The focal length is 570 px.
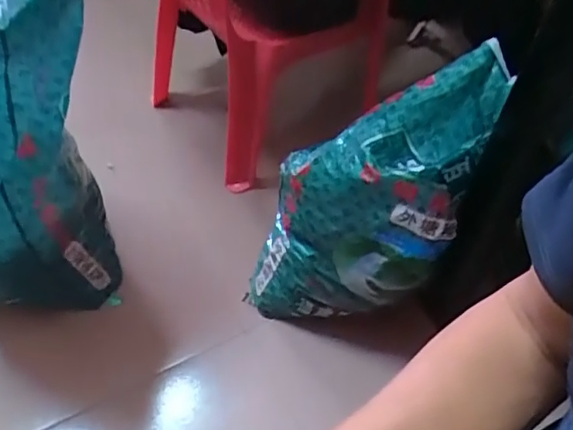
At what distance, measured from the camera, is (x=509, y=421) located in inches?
14.36

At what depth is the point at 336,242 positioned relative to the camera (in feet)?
2.780

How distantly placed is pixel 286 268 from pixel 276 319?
0.098 m

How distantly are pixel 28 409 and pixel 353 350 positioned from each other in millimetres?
659

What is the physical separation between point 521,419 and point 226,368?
67.9cm

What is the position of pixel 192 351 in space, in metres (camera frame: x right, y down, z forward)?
(-0.158, 0.231, 0.968)

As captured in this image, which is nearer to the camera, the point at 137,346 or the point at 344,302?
the point at 344,302

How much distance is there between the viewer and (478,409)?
364mm

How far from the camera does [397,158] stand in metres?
0.776

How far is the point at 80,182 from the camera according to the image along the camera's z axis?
0.933m

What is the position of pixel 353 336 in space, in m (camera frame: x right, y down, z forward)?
(0.114, 0.207, 0.979)

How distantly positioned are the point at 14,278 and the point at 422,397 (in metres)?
0.708

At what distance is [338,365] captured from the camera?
101.9 cm

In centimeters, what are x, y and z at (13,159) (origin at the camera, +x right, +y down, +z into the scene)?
(-34.9, -7.1, 73.5)

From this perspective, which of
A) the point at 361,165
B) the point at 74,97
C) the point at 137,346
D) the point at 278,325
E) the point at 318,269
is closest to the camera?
the point at 361,165

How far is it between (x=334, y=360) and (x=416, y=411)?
0.662 m

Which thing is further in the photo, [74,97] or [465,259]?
[74,97]

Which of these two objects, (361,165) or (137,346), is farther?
(137,346)

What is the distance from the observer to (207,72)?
1.367 meters

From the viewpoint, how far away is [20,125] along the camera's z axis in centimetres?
71.0

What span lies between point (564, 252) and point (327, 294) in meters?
0.610

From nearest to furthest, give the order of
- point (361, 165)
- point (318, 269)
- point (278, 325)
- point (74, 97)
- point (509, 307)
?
point (509, 307), point (361, 165), point (318, 269), point (278, 325), point (74, 97)

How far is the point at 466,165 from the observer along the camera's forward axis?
2.456 ft
